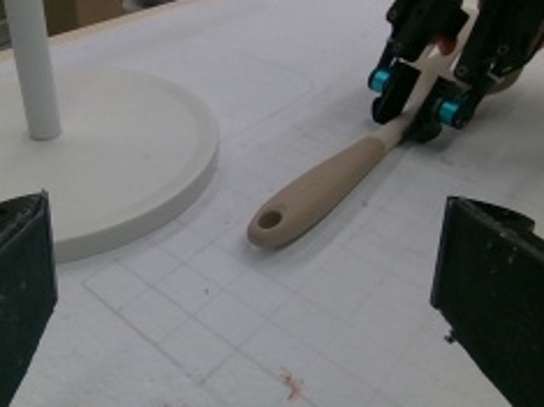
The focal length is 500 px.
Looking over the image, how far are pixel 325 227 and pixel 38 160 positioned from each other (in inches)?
6.28

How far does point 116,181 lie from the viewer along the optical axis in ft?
0.83

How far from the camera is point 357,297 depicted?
0.730ft

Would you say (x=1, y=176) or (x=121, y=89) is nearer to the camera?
(x=1, y=176)

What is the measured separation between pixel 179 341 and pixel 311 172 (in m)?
0.12

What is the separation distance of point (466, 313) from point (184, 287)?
14.0 cm

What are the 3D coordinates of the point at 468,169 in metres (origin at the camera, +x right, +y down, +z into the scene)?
(0.113, -0.020, 0.314)

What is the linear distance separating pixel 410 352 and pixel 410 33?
0.20m

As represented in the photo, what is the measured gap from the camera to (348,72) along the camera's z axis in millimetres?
421

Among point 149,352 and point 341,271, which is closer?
point 149,352

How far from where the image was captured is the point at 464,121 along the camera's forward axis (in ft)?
1.05

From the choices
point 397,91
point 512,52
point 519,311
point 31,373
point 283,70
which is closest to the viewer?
point 519,311

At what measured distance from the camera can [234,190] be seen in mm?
276

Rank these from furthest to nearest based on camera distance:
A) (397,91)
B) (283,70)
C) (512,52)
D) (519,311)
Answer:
(283,70), (397,91), (512,52), (519,311)

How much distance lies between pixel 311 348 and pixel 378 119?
0.617 feet

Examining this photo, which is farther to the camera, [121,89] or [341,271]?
[121,89]

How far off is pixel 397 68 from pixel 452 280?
10.07 inches

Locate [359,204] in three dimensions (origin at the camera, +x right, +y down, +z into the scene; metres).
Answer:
(0.045, 0.001, 0.276)

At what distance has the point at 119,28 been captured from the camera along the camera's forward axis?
478 mm

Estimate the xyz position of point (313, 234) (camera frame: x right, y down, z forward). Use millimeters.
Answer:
(19, 15, 252)

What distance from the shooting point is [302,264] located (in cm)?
23.5

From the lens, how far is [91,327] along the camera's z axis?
0.19 meters

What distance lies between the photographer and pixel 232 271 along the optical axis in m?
0.23
